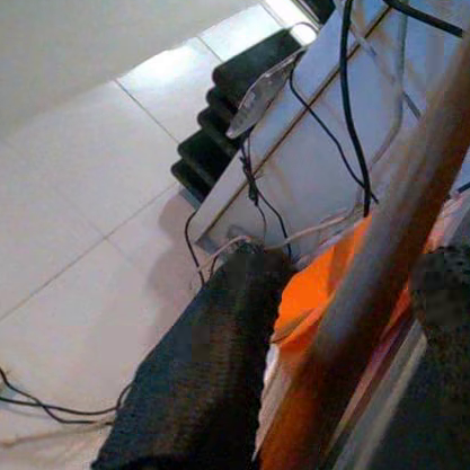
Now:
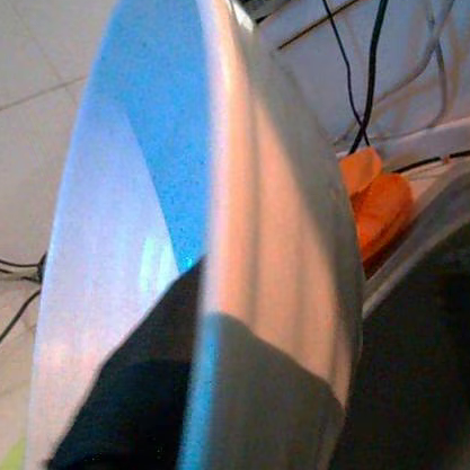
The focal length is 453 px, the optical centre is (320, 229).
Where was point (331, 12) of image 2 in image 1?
[308, 104]
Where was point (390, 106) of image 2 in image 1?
[387, 163]
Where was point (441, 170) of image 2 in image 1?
[454, 207]
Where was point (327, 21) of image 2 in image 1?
[307, 112]
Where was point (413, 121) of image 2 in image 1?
hidden
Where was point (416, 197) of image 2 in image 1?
[436, 240]
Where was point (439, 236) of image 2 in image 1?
hidden
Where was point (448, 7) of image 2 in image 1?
[404, 62]
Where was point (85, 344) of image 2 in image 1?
hidden
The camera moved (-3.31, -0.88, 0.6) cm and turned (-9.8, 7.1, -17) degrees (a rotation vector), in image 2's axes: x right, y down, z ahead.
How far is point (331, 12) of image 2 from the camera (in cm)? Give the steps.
Same point in image 1: (308, 104)
Lens distortion: small
Without the rotation = (308, 104) rotated by (9.8, -7.1, 17) degrees = (301, 9)
Disparity in x = 301 - 331 = -30 px
Pixels from centre = 301 - 320 = -19 px
Depth = (focal length * move right - pixels from centre * move ahead) / disparity = (453 * (-3.31) - (-19) * 0.6) / (-30) = (-1499.43 - (-11.4)) / (-30) = -1488.03 / (-30) = 49.6 cm
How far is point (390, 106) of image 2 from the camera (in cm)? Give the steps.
Same point in image 1: (387, 163)
Lens distortion: small
Without the rotation = (387, 163) rotated by (9.8, -7.1, 17) degrees = (361, 99)
Disparity in x = 361 - 390 = -29 px
Pixels from centre = 361 - 320 = 41 px
Depth = (focal length * move right - pixels from centre * move ahead) / disparity = (453 * (-3.31) - 41 * 0.6) / (-29) = (-1499.43 - 24.6) / (-29) = -1524.03 / (-29) = 52.6 cm
